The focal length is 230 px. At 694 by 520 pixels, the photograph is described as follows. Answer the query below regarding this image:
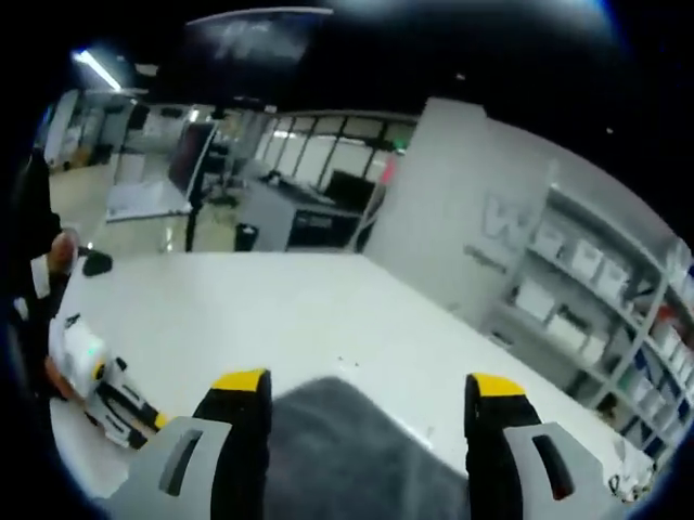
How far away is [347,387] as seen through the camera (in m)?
0.355

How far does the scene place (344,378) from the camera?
15.59 inches

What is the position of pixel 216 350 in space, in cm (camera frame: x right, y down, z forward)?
(-24.8, 14.0, 32.4)

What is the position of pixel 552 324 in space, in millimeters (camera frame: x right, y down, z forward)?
(1763, 504, 1522)

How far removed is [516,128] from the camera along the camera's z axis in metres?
1.786

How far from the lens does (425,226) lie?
256.3 cm

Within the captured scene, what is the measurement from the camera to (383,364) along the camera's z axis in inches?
18.67

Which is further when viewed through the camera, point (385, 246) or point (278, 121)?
point (278, 121)

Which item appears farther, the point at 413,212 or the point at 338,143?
the point at 338,143

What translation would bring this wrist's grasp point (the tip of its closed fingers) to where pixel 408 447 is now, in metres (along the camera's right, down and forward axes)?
(0.063, 0.222, 0.145)

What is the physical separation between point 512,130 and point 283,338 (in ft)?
9.505

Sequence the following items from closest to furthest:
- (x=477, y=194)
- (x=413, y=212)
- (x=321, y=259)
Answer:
(x=321, y=259)
(x=477, y=194)
(x=413, y=212)

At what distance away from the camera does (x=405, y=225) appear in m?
2.713

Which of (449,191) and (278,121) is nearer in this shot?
(449,191)

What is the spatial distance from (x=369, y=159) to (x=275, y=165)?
2938 millimetres

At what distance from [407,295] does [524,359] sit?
188.0cm

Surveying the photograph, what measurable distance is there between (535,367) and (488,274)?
45.16 inches

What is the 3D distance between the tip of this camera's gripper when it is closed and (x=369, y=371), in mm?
348

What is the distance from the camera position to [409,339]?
61.0 cm

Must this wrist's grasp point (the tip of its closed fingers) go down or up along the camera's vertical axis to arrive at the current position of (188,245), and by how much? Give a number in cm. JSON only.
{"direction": "up", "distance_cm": 14.2}

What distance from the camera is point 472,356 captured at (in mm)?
627

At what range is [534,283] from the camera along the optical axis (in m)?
1.635

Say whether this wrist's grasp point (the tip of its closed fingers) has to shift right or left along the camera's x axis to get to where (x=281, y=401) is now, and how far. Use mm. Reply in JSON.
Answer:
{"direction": "left", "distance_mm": 126}

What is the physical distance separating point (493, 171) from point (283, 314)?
2.529 metres

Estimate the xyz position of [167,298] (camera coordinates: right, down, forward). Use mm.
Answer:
(-406, 61, 356)

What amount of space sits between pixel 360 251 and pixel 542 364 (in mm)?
2612

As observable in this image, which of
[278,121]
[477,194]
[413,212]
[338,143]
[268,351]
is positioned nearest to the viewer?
[268,351]
